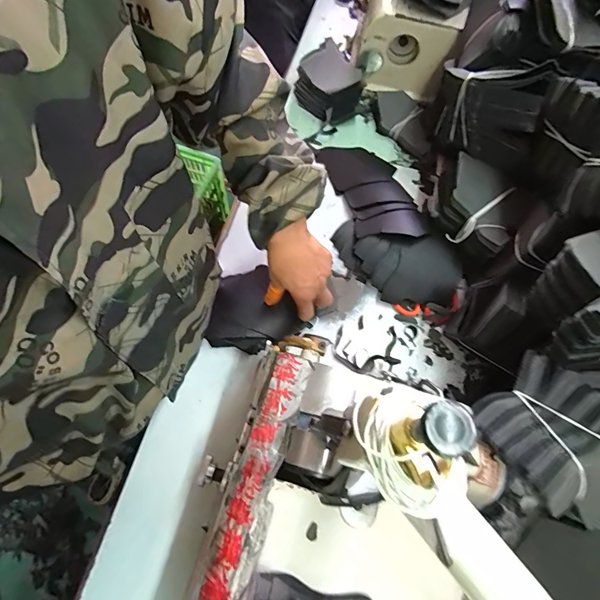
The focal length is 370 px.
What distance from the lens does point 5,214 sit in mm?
184

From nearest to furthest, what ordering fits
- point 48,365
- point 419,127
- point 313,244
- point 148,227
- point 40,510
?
point 48,365 → point 148,227 → point 313,244 → point 419,127 → point 40,510

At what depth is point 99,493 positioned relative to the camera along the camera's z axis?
455mm

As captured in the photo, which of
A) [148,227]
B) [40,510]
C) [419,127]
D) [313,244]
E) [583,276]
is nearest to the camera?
[148,227]

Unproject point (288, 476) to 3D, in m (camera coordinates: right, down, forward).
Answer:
(-0.011, 0.167, 0.348)

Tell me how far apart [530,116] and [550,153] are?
0.178 ft

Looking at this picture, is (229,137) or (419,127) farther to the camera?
(419,127)

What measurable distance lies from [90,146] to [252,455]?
291 mm

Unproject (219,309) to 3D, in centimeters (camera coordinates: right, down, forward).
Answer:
(-11.5, 1.4, 52.3)

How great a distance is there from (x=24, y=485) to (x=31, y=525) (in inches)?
38.50

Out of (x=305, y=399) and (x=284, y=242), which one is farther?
(x=284, y=242)

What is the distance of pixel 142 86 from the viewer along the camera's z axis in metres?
0.266

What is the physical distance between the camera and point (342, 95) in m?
0.664

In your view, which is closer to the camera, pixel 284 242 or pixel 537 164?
pixel 284 242

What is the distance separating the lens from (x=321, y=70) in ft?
2.220

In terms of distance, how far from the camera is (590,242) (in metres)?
0.360

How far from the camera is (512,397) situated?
37.6 cm

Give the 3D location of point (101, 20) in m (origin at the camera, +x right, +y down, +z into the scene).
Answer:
(-0.121, -0.170, 0.225)

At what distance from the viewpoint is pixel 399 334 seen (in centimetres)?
56.1

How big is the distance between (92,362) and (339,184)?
1.630 ft

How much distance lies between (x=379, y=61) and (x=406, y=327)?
1.669ft

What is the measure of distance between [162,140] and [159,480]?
0.413 m

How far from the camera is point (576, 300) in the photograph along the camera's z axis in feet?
1.226
